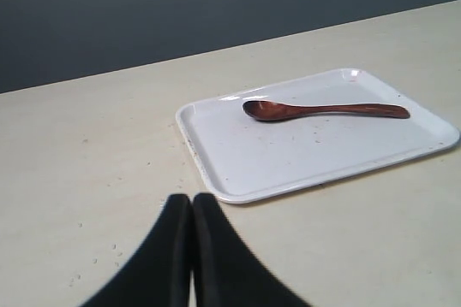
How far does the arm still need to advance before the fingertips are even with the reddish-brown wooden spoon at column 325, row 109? 38.0 cm
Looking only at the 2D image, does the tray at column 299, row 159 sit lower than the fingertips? no
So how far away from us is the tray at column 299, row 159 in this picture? 44.0 cm
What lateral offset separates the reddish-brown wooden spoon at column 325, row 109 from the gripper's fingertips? 16.6 cm to the right
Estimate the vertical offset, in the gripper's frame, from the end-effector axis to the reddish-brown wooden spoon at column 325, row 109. 10.2 cm down
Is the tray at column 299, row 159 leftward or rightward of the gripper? right
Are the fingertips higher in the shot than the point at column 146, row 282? yes
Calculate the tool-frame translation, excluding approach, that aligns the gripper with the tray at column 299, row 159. 11.6 cm to the right, then 12.7 cm down
